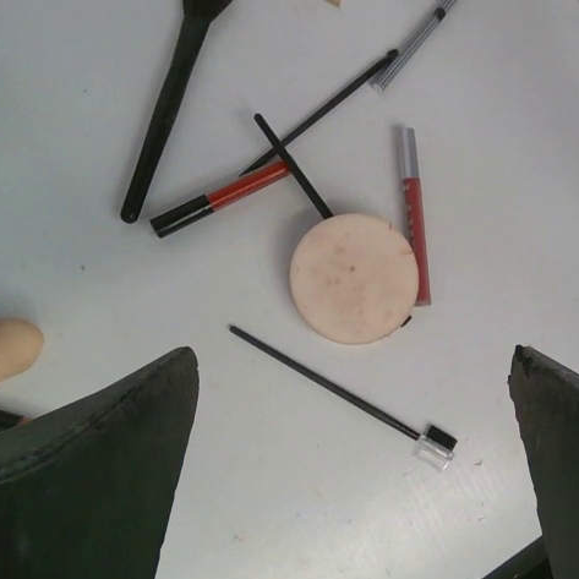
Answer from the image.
The red lip tube at pixel (408, 143) has a depth from the camera of 39.1 centimeters.
Side to side, the width of the round compact at pixel (354, 266) is about 8.6 centimeters.
